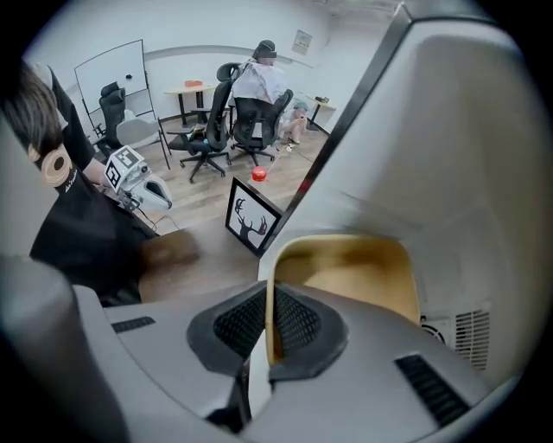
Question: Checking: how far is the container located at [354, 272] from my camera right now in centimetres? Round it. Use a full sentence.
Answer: The range from the camera to the container located at [354, 272] is 14 cm.

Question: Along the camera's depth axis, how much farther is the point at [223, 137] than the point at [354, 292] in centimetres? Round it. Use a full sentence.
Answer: From the camera, the point at [223, 137] is more distant than the point at [354, 292] by 103 cm.

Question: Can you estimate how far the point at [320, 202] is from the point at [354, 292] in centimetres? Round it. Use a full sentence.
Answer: The distance of the point at [354, 292] from the point at [320, 202] is about 12 cm.

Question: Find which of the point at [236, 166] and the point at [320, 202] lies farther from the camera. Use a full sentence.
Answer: When the point at [236, 166] and the point at [320, 202] are compared by camera distance, the farther is the point at [236, 166].

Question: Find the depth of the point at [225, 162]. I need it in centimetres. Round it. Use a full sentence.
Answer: The distance from the camera to the point at [225, 162] is 166 cm.

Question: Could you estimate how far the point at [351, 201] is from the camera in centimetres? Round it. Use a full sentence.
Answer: Seen from the camera, the point at [351, 201] lies at a depth of 10 cm.

